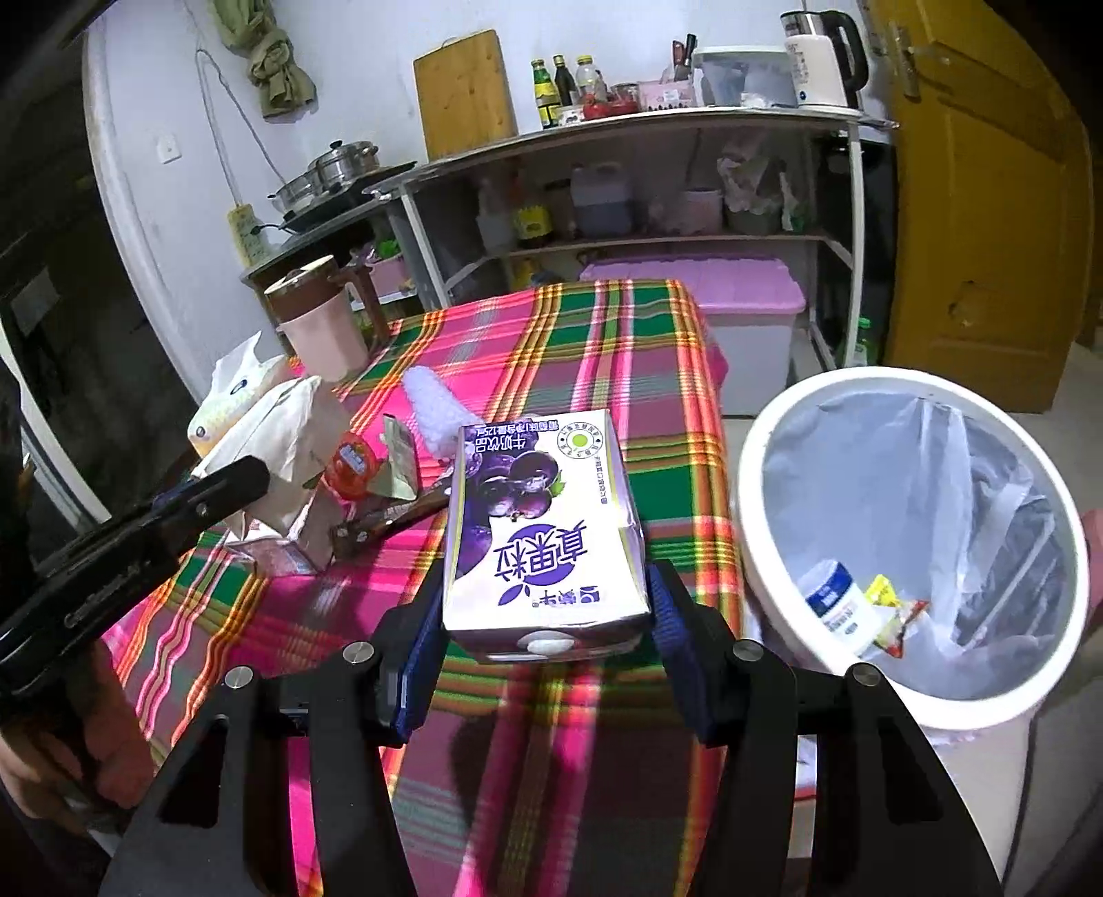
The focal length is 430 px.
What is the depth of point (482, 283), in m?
1.215
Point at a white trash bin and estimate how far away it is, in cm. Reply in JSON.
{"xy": [890, 471], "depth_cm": 23.8}
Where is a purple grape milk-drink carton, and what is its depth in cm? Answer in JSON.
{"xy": [545, 537], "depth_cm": 10.9}
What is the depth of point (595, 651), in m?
0.107
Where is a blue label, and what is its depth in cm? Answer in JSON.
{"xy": [840, 580], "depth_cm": 23.1}
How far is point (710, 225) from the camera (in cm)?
92.7
